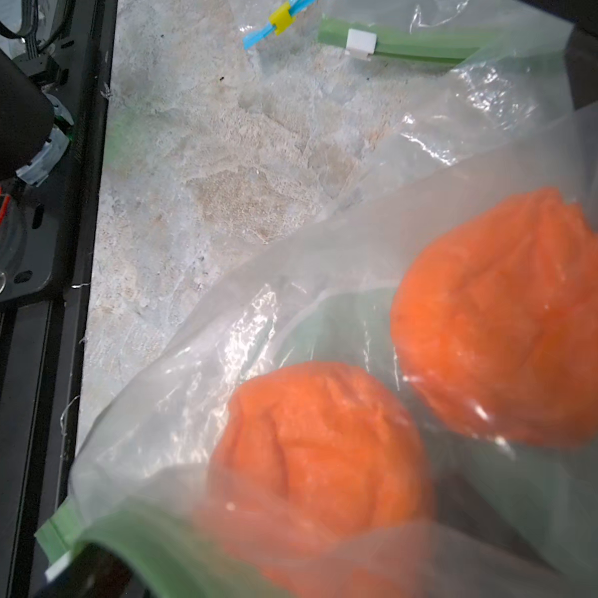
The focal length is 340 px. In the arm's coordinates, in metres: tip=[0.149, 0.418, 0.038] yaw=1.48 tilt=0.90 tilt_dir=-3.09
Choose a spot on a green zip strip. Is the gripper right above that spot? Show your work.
Green zip strip: pixel (432, 46)
Going straight down, the gripper lands at: (313, 481)
Gap right in the picture ~ 0.065 m
Gap up in the picture ~ 0.185 m
Picture right, in the arm's axes = (cos(yaw), sin(yaw)) = (cos(1.48), sin(1.48)) = (0.091, 0.996)
Picture up, in the arm's axes = (-sin(yaw), cos(yaw)) = (-0.996, 0.091)
Move = gap right * picture right + gap up * picture up = 0.065 * (0.091, 0.996) + 0.185 * (-0.996, 0.091) = (-0.178, 0.082) m
Target = tip + move = (0.149, 0.418) + (-0.178, 0.082) = (-0.029, 0.500) m
Length of the move = sqrt((-0.178)**2 + 0.082**2) = 0.196 m
Lined up (within 0.02 m)? 0.196 >= 0.02, so no
